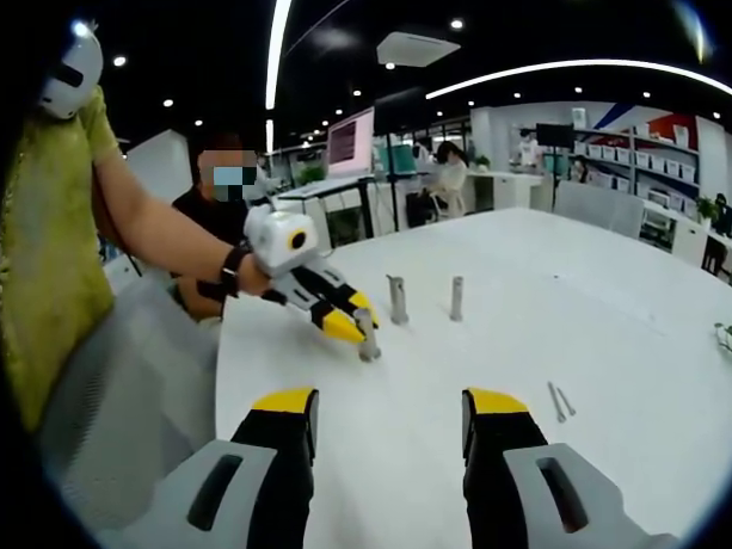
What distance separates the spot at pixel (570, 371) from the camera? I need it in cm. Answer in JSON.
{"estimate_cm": 19.8}
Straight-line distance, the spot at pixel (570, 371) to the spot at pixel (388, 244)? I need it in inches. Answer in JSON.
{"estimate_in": 21.3}
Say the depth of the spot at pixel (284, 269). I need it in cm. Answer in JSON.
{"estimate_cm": 29.6}
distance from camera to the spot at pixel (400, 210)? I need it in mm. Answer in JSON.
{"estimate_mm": 2243}
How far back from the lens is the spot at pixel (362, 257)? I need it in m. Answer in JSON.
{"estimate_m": 0.613}
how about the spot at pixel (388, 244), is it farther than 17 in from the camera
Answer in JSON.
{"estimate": true}
